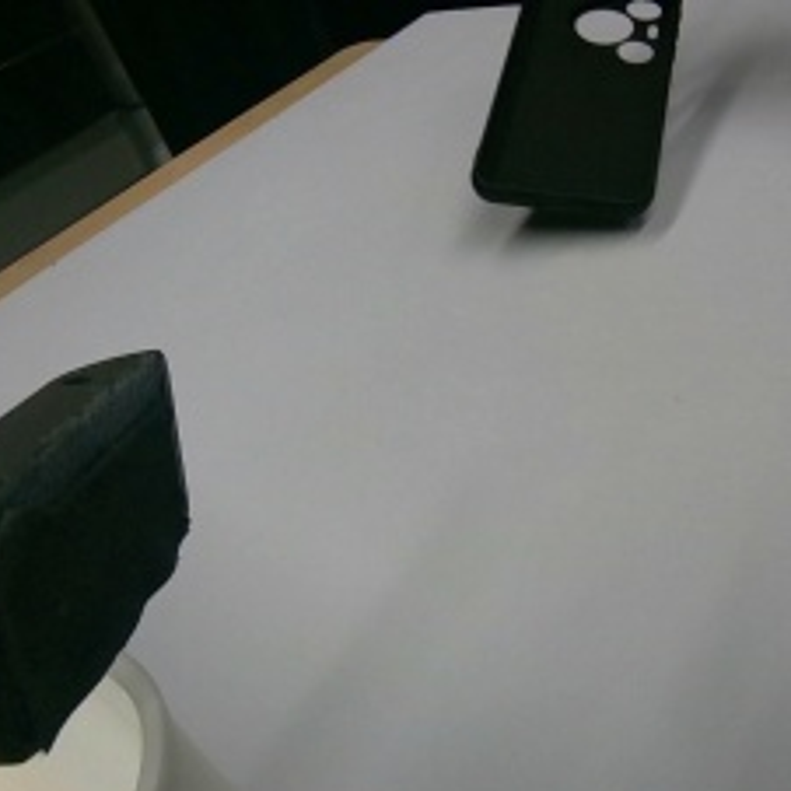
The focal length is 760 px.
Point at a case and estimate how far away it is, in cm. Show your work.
Location: (586, 92)
Edge pixels: (494, 95), (664, 120)
Size in pixels = sqrt((664 - 494)^2 + (120 - 95)^2) = 172 px
True size ≈ 7.7 cm
Distance = focal length * true size / size in pixels = 760 * 7.7 / 172 = 34.0 cm
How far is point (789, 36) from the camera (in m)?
0.44
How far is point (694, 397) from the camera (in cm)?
24.5
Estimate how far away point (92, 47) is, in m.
1.61
